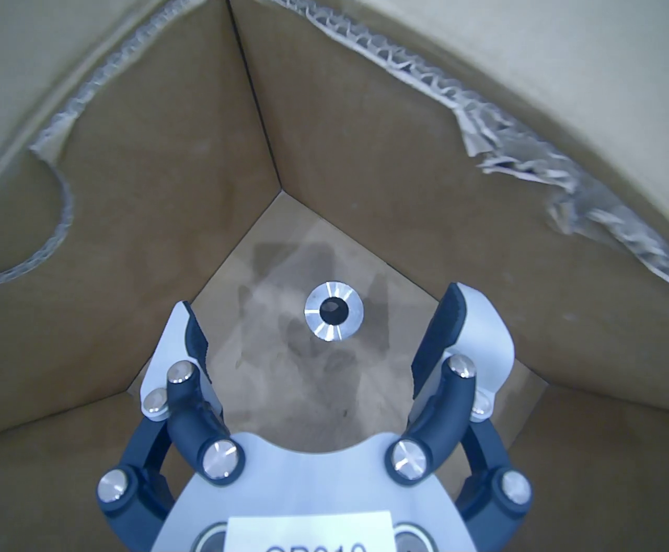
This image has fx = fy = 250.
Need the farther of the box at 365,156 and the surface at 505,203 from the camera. The box at 365,156.
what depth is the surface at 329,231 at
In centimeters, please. 22.2 cm.
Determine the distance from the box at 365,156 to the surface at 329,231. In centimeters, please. 10.7 cm.
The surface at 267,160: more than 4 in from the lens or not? Yes.
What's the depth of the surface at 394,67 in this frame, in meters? 0.071 m.
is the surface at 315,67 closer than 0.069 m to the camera No.
